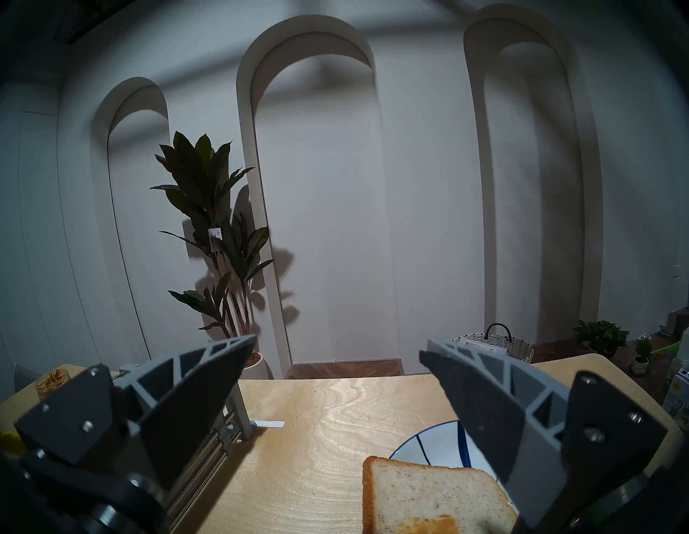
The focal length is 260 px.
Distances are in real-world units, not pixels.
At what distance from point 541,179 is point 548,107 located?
1.534 ft

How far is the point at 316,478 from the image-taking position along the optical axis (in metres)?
0.251

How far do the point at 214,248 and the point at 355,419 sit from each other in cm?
132.4

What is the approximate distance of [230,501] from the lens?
0.733ft

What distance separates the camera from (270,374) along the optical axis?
5.617ft

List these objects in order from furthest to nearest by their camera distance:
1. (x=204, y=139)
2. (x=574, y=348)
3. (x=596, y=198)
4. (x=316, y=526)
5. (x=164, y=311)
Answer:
(x=164, y=311)
(x=574, y=348)
(x=596, y=198)
(x=204, y=139)
(x=316, y=526)

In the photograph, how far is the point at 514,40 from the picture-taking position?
1.294 metres

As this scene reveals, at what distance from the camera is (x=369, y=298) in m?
1.736

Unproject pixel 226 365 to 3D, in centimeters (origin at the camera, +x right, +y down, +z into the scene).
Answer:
(-4.3, 3.6, 9.4)

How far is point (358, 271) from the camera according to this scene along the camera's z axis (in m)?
1.707

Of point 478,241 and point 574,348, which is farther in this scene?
point 574,348

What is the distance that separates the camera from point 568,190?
4.729 feet

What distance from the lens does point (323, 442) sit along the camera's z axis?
0.989 ft

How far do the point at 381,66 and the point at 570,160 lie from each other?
1307 millimetres

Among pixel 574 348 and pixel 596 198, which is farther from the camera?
pixel 574 348

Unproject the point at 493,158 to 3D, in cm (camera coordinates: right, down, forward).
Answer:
(91.7, -66.1, 147.4)

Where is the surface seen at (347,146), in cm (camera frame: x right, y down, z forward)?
(4.0, -73.4, 155.4)

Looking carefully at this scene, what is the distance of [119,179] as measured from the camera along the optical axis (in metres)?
1.766

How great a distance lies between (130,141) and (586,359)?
8.614ft

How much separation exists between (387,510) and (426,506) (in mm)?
30

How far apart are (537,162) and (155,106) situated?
8.521ft

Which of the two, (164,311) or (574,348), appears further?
(164,311)

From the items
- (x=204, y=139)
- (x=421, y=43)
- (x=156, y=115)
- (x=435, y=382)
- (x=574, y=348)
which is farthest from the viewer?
(x=156, y=115)
